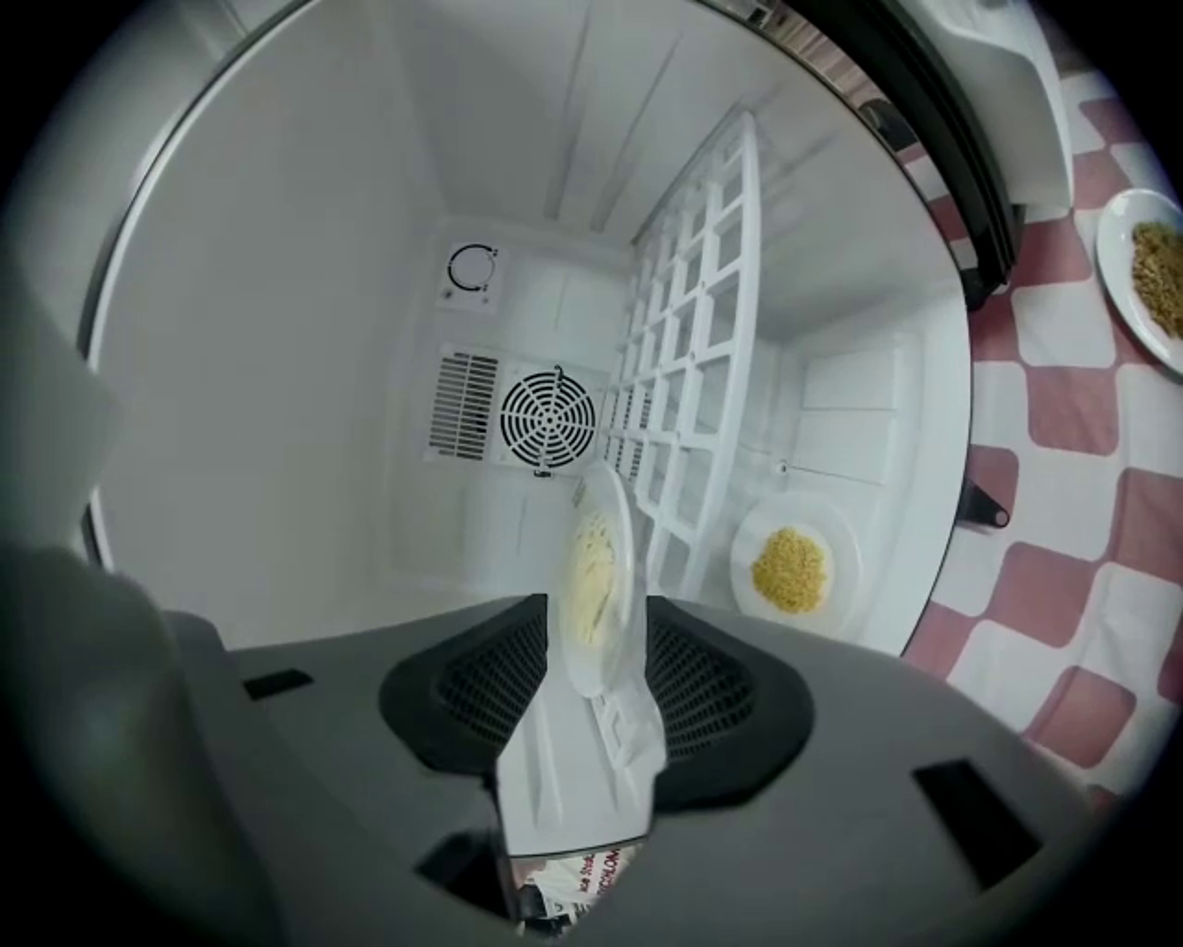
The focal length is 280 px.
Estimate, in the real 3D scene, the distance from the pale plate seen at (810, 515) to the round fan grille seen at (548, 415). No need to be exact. Around 0.26 m.
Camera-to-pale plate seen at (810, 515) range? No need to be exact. Roughly 0.23 m from the viewpoint.
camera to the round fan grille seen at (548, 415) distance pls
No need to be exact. Around 0.22 m.
